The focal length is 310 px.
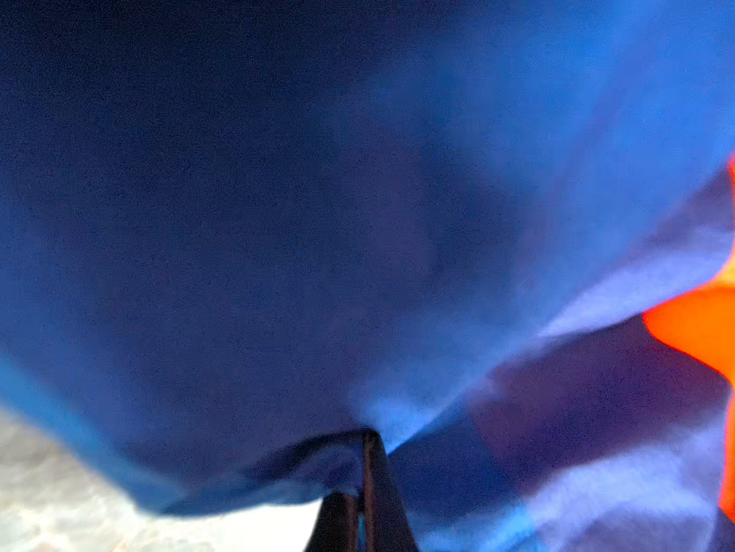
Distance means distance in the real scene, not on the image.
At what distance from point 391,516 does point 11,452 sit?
8.1cm

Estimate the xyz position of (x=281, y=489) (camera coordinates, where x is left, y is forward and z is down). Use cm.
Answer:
(2.5, 9.0, 5.8)

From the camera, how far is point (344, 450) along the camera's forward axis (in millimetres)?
86

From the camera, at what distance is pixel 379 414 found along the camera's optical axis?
9.4 centimetres

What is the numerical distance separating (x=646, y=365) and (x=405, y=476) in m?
0.097

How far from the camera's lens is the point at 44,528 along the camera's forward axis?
72 mm

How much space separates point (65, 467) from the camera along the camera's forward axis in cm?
6.9

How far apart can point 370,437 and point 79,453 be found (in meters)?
0.070

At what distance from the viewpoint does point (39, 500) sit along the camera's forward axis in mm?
69

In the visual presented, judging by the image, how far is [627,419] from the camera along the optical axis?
0.112m

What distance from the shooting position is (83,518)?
0.246 ft

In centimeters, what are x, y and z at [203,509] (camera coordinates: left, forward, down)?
(4.6, 8.6, 6.2)

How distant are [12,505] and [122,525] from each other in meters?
0.024

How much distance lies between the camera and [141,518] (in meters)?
0.081

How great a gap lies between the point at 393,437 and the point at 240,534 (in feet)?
0.185

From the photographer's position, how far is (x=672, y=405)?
0.116 metres

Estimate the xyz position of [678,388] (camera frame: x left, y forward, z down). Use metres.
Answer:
(-0.115, 0.118, 0.039)
